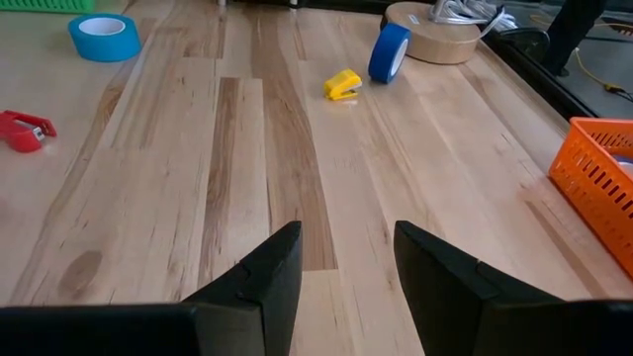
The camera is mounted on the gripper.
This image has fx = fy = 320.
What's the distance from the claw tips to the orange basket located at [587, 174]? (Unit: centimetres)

26.6 centimetres

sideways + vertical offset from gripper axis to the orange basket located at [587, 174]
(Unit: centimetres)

21.2 centimetres to the right, then 3.5 centimetres down

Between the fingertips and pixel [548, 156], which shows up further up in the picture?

pixel [548, 156]

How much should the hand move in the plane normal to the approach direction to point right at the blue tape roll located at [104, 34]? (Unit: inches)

9.1 inches to the left, then 3.1 inches up

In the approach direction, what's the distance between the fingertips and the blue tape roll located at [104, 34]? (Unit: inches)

10.0 inches

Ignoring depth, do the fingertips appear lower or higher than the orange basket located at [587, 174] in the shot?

lower

